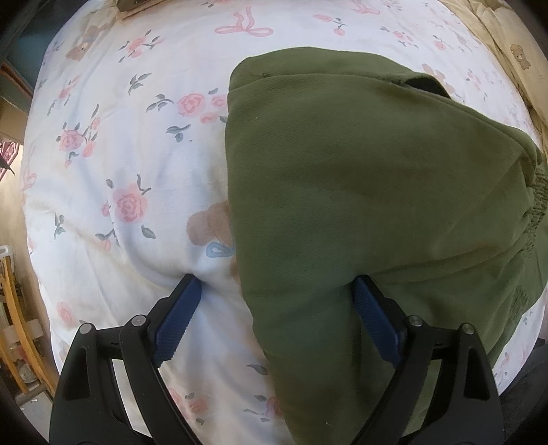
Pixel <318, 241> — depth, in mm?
84
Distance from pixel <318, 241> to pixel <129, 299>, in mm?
103
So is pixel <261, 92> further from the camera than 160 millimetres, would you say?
No
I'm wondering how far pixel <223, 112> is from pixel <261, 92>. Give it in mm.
34
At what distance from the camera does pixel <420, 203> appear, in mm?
83
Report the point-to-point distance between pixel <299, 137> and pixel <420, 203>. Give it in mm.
65
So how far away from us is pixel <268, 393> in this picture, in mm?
96
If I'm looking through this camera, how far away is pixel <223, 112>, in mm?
101
